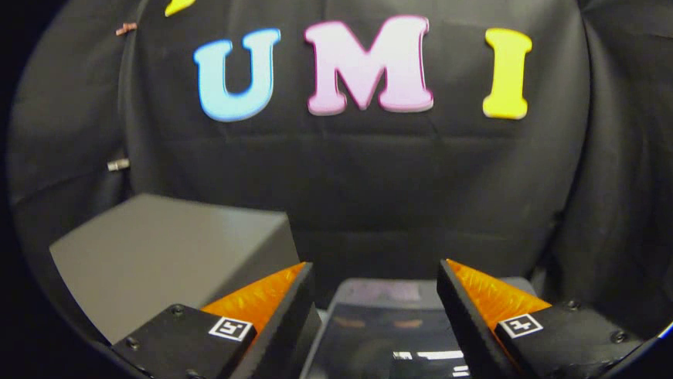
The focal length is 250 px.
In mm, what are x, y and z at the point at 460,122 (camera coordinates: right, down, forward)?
(371, -229, 671)

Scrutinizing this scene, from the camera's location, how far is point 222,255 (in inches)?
10.66

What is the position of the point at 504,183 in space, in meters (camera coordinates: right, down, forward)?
(0.567, -0.013, 0.725)

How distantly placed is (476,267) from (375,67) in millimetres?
953

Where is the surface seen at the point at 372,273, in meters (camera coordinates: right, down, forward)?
(0.134, 0.398, 0.984)

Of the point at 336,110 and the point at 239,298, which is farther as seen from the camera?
the point at 336,110

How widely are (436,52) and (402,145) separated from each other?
1.136 ft

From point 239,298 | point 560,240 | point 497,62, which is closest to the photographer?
point 239,298

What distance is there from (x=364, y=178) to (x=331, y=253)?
381 mm

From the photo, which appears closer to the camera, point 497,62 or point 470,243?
point 497,62

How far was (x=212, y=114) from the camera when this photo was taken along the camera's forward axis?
31.00 inches

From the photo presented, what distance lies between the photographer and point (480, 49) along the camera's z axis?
0.558 meters

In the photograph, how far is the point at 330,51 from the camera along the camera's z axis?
650 mm

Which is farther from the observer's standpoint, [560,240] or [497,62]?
[560,240]

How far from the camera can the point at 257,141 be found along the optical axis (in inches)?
31.74

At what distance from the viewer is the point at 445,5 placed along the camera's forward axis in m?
0.517

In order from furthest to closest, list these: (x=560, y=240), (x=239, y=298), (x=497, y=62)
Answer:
(x=560, y=240) > (x=497, y=62) > (x=239, y=298)

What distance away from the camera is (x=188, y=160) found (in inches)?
34.88

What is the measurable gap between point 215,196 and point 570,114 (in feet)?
4.570

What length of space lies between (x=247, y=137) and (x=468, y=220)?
0.835 meters

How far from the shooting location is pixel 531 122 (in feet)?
2.026

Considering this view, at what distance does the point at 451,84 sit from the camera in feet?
2.058

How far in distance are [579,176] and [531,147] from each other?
0.290 meters
